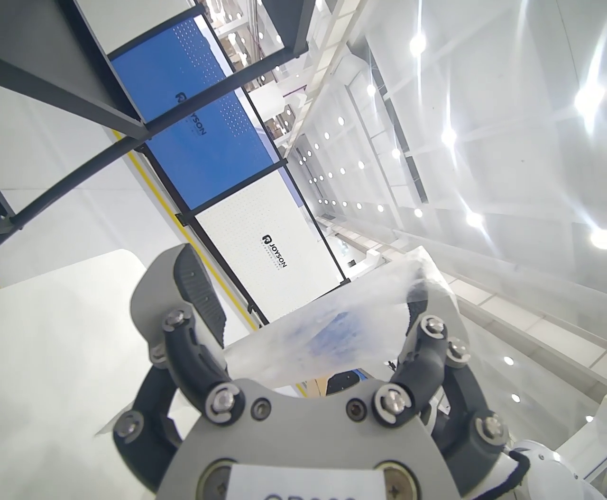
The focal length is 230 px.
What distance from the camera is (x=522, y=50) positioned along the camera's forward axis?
430.2 centimetres

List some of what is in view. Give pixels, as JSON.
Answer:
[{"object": "plastic bag", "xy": [351, 313]}]

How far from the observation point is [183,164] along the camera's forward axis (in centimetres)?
204.9

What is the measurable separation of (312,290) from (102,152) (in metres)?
2.302

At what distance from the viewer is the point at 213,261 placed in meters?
2.324

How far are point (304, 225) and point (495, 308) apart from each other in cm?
894.0

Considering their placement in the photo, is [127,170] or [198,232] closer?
[127,170]

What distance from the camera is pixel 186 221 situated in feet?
7.096

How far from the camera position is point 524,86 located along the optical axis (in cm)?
475.6

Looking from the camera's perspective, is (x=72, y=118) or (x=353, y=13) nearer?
(x=72, y=118)

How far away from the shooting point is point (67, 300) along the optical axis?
26.8cm

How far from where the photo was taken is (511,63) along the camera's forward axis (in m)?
4.675

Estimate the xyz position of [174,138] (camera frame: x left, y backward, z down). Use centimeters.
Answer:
(122.3, -197.9, -100.9)

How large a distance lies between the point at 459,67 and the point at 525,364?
950.4 cm

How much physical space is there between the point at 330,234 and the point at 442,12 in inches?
374.77

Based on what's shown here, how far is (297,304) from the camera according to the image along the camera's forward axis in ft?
8.483

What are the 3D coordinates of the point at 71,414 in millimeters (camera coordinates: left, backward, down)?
(247, -210, 171)

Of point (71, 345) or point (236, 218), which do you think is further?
point (236, 218)
